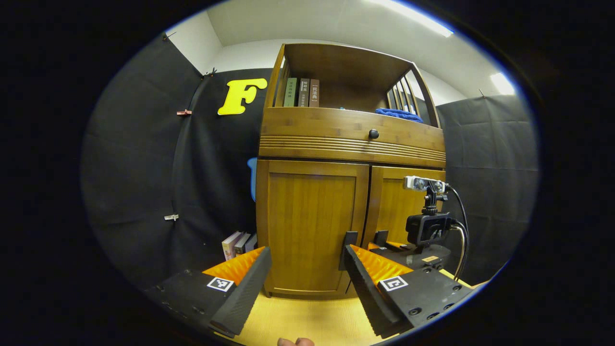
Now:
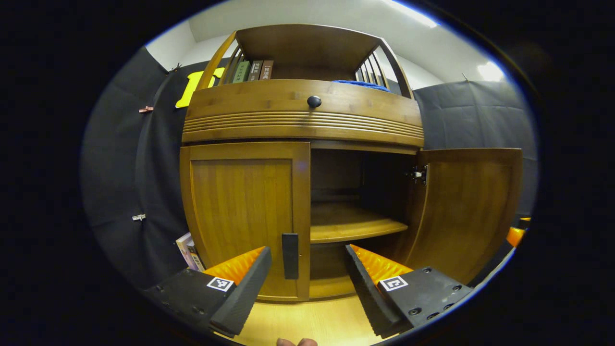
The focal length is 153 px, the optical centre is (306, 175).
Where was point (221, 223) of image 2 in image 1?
[291, 226]
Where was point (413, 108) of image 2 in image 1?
[439, 136]
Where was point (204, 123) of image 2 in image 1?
[282, 141]
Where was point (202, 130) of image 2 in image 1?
[280, 147]
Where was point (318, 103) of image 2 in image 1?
[376, 135]
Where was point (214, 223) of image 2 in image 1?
[284, 226]
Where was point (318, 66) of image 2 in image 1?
[355, 86]
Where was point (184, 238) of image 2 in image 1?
[231, 239]
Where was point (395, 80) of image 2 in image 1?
[422, 99]
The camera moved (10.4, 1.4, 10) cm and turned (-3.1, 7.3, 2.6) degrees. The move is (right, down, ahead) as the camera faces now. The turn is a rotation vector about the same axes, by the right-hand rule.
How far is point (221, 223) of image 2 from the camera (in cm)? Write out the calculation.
Match in image 1: (291, 226)
Lens distortion: too large to triangulate
Depth by eye ≈ 28.6 cm
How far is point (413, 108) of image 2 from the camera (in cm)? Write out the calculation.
Match in image 1: (439, 136)
Lens distortion: too large to triangulate
Depth by eye ≈ 29.1 cm
